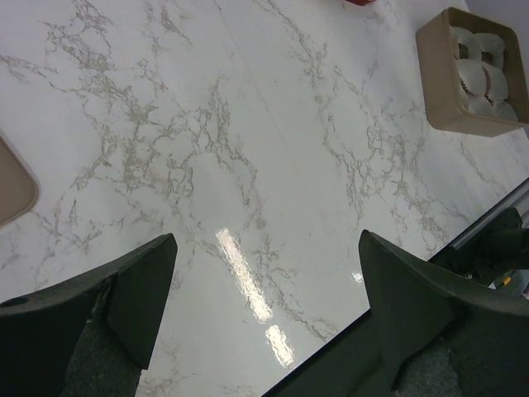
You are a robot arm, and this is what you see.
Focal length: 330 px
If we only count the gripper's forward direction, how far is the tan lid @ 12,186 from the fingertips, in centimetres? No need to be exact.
about 11 cm

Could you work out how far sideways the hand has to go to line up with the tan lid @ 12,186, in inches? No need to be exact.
9 in to the left

